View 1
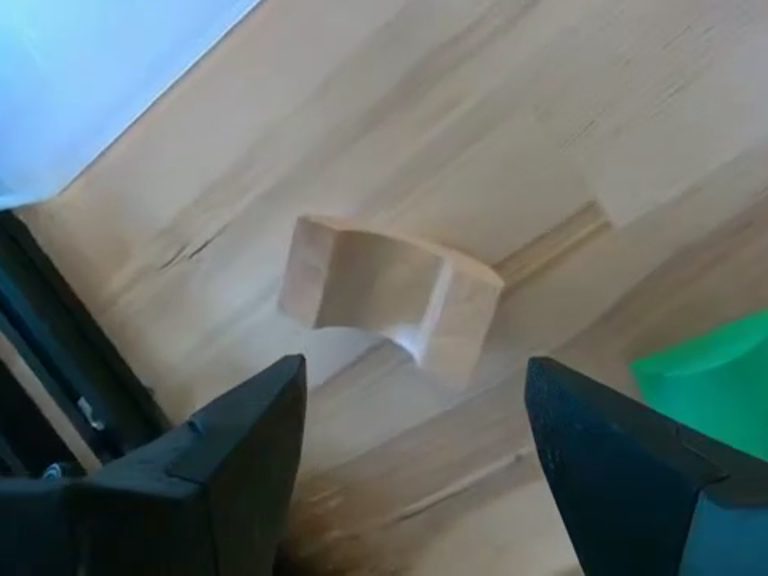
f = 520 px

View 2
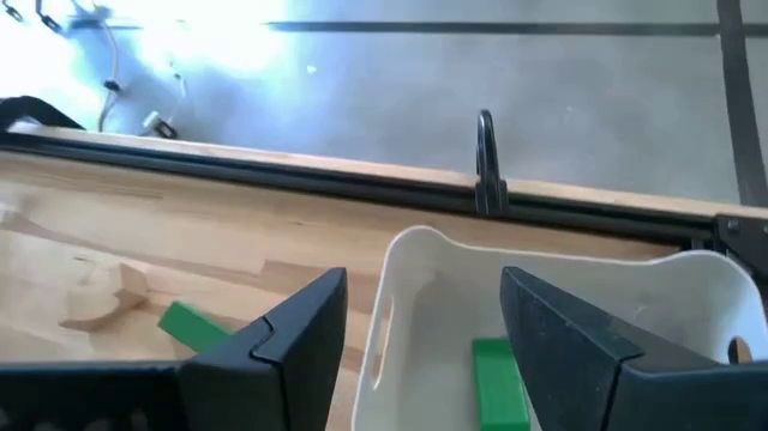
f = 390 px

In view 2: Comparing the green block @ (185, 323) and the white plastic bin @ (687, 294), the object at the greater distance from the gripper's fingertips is the green block.
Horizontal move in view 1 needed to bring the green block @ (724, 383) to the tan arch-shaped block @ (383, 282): left.
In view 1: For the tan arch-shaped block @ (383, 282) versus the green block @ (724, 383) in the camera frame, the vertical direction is up.
